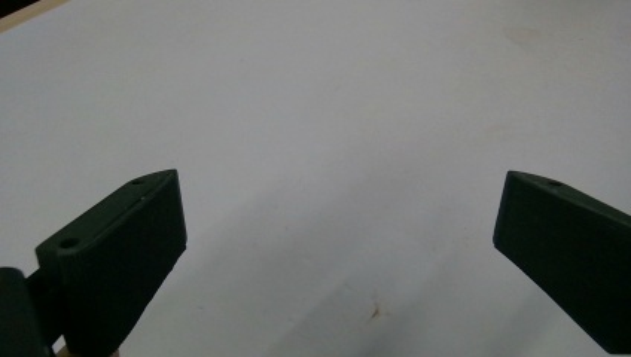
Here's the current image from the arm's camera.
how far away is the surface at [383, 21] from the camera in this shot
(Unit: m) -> Roughly 0.235 m.
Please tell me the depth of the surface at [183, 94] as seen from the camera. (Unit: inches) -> 8.6 in, roughly.
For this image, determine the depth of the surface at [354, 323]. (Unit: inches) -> Close to 5.2 in.
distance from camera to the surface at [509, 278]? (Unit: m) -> 0.133 m.
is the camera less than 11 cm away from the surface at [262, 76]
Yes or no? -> no
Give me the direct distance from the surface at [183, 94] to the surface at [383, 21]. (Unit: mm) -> 151 mm or so.
